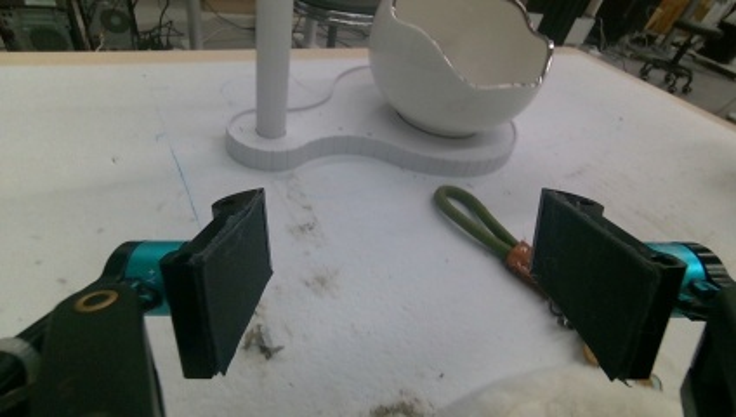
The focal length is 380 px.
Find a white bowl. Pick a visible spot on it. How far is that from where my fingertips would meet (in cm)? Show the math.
Where the fingertips would meet: pixel (400, 233), depth ~ 11.4 cm
White bowl: pixel (460, 56), depth ~ 33.2 cm
Forward = object depth - fingertip depth = 33.2 - 11.4 = 21.8 cm
Right of the fingertips ~ 7.2 cm
Down from the fingertips ~ -14.2 cm
Total distance = sqrt(forward**2 + right**2 + down**2) = sqrt(21.8**2 + 7.2**2 + (-14.2)**2) = 27.0 cm
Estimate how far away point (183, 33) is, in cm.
179.5
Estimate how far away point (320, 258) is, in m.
0.204
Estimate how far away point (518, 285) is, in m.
0.217
